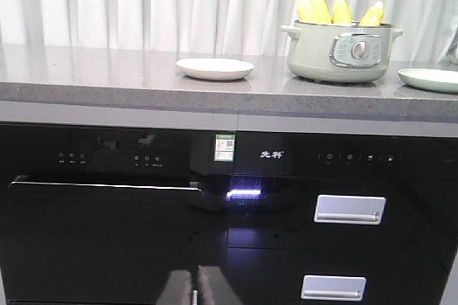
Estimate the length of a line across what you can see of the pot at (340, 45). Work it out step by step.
True span: about 12.2 cm
Opposite edges: (339, 81), (341, 26)
Span in pixels = sqrt((341 - 339)^2 + (81 - 26)^2) = 55 px
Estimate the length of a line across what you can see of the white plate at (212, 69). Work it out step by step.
True span: about 17.4 cm
Opposite edges: (179, 69), (252, 69)
Span in pixels = 252 - 179 = 73 px
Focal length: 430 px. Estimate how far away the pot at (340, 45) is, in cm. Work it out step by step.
Distance = focal length * true span / span in pixels = 430 * 12.2 / 55 = 95.4 cm
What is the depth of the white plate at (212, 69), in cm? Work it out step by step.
Distance = focal length * true span / span in pixels = 430 * 17.4 / 73 = 102.5 cm
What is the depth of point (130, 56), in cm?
136.0
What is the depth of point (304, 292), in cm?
116.0
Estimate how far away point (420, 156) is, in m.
1.00
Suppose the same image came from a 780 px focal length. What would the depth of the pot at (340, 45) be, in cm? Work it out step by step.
Distance = focal length * true span / span in pixels = 780 * 12.2 / 55 = 173.0 cm
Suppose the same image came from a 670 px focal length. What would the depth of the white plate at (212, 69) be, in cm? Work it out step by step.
Distance = focal length * true span / span in pixels = 670 * 17.4 / 73 = 159.7 cm
